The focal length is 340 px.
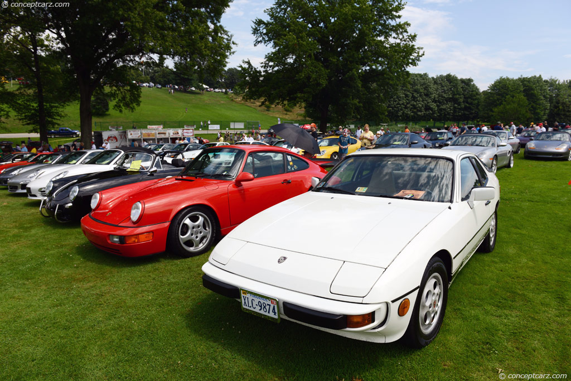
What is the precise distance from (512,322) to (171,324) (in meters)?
2.98

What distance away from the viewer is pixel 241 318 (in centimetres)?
303

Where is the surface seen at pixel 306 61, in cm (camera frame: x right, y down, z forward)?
(188, -1132, 2947)

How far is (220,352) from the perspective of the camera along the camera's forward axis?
8.51ft

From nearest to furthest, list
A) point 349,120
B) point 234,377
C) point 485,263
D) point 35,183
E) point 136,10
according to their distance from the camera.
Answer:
point 234,377 → point 485,263 → point 35,183 → point 136,10 → point 349,120

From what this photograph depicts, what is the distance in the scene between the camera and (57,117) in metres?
28.9

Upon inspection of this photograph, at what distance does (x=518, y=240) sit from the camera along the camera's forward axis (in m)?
4.95

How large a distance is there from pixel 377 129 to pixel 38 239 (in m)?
45.6

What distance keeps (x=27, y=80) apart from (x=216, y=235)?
2438 cm

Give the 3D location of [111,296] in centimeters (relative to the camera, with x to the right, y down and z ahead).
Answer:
(-184, 112, 356)

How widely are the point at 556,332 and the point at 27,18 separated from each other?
73.9 ft

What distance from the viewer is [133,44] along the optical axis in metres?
17.9

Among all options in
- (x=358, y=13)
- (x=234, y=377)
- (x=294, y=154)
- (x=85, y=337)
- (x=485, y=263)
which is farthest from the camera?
(x=358, y=13)

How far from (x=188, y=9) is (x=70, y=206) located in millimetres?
18480

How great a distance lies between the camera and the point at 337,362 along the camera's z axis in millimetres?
2455

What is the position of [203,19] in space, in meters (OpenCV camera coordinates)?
(-5.13, -10.64, 21.00)

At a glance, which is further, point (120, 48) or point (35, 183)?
point (120, 48)

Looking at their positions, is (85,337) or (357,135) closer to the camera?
(85,337)

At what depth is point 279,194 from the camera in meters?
5.35

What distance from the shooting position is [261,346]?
2.64 m

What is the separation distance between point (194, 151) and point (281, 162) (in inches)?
544

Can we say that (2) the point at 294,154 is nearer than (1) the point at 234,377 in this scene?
No

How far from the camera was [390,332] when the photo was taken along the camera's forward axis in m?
2.15
